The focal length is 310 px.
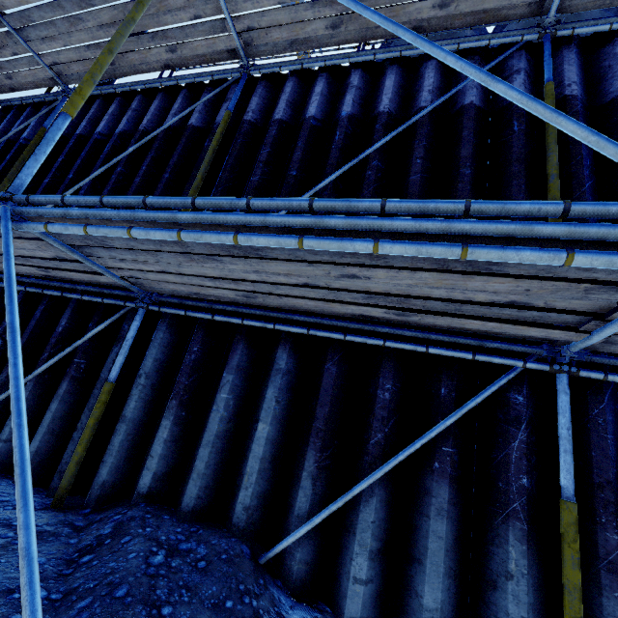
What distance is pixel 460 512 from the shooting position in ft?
7.54

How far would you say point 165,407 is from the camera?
318cm

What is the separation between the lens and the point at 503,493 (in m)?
2.22

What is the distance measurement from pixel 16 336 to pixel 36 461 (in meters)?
2.58

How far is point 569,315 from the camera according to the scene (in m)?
1.87

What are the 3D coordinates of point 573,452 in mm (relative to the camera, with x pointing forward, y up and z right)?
(2252, -1045, 1925)

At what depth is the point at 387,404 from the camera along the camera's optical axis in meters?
2.61

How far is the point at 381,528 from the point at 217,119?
18.2 feet

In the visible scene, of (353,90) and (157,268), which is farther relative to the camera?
(353,90)

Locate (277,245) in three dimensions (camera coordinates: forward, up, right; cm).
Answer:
(150, 31, -15)

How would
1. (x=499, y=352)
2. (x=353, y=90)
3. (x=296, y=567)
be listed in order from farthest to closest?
(x=353, y=90)
(x=499, y=352)
(x=296, y=567)

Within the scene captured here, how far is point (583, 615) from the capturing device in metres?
1.93

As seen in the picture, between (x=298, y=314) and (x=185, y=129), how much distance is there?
3.87 meters

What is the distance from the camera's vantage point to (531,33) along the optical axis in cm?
371

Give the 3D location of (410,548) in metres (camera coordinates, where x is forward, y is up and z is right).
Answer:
(2.28, -1.77, 0.75)

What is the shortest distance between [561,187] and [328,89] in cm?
331

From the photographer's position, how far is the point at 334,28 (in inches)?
164

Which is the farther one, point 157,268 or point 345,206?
point 157,268

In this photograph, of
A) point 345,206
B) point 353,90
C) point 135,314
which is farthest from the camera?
point 353,90

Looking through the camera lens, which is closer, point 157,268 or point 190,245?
point 190,245

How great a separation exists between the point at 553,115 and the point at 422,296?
1125 mm

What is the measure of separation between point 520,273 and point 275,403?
7.08ft

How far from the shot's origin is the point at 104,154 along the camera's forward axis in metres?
5.14
